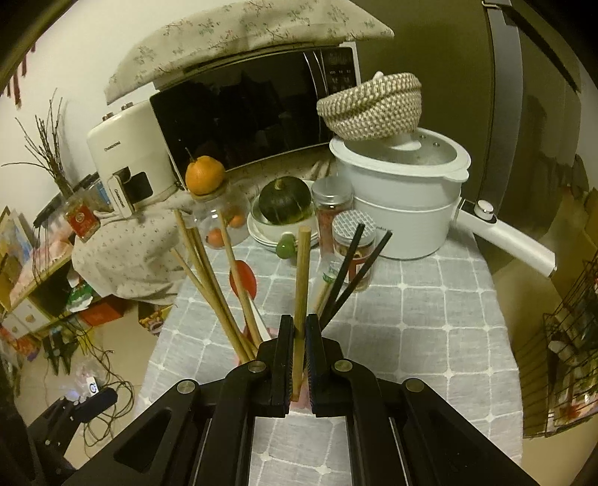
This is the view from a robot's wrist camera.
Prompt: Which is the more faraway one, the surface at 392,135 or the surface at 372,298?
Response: The surface at 372,298.

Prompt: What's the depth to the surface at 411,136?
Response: 31.3 cm.

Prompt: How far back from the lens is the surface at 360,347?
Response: 29.1 cm.

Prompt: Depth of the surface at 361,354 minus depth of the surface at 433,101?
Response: -10.2 cm.

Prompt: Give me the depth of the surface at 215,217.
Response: 44.4 cm.

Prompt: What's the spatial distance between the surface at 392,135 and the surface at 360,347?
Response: 30.5 cm.

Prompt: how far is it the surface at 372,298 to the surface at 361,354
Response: 9.1 cm.

